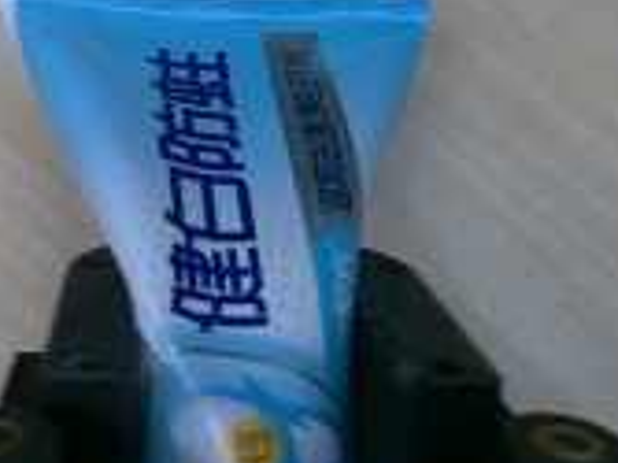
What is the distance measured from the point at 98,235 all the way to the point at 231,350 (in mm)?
47

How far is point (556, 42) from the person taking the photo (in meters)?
0.136

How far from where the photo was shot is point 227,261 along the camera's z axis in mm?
82

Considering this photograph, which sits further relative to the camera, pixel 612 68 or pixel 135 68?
pixel 612 68

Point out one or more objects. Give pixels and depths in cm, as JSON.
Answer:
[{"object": "blue-and-white toothpaste tube", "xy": [223, 194], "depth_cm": 8.4}]

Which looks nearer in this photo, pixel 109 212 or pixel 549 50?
pixel 109 212

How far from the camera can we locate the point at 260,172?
0.282ft

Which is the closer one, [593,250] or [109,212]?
[109,212]

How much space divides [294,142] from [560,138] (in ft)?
0.193

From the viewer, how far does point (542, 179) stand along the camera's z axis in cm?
13.0

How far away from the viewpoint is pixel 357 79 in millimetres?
96

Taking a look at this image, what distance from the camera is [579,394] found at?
124 mm

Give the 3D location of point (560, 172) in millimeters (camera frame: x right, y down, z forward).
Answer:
(37, -9, 131)

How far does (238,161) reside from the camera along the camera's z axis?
0.086m

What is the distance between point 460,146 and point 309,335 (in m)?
0.058

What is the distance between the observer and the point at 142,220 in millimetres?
82

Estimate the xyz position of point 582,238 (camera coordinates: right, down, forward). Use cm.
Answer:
(4.0, 0.1, 12.9)

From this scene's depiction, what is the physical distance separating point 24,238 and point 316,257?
2.06 inches
